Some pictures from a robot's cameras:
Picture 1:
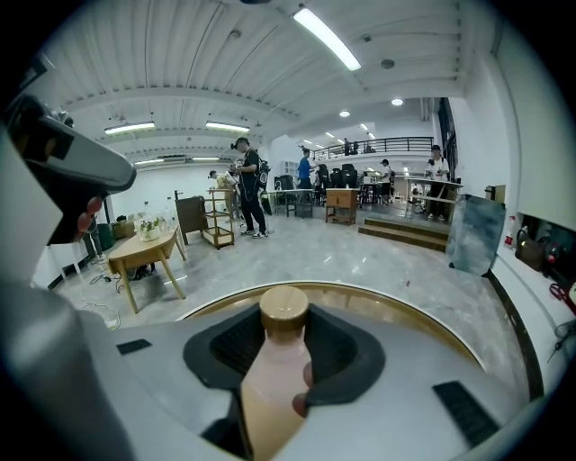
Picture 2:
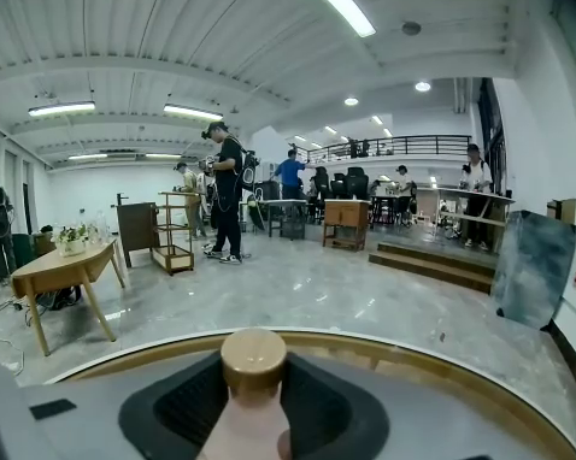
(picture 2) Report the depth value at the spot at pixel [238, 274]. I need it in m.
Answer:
1.61 m
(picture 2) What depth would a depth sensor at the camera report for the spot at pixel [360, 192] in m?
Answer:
3.24 m
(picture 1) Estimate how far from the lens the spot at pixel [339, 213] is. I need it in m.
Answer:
2.92 m
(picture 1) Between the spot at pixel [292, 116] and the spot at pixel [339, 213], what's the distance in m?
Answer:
2.78 m
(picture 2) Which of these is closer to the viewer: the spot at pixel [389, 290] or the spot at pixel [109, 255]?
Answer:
the spot at pixel [109, 255]
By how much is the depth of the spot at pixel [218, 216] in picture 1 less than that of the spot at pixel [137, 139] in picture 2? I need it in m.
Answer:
2.16 m
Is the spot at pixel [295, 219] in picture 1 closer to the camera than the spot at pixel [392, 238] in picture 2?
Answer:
nope
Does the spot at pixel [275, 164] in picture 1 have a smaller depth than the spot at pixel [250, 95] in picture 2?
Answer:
nope
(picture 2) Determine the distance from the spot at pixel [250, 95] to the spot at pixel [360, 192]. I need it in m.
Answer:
2.59 m
